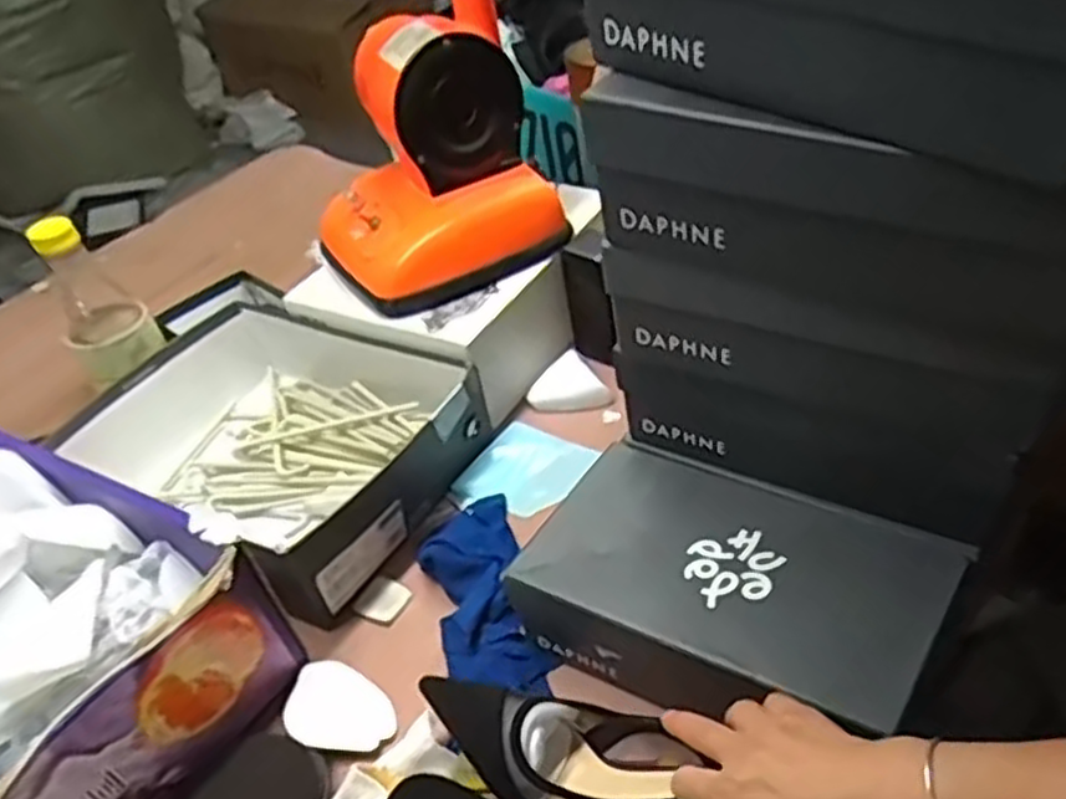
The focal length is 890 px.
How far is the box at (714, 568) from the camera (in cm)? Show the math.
Endpoints: (530, 538), (927, 658)
Actual span ≈ 30.8 cm
Span in pixels = √((927 − 530)² + (658 − 538)²) = 415 px
Distance = focal length × actual span / span in pixels = 890 × 30.8 / 415 = 66.1 cm
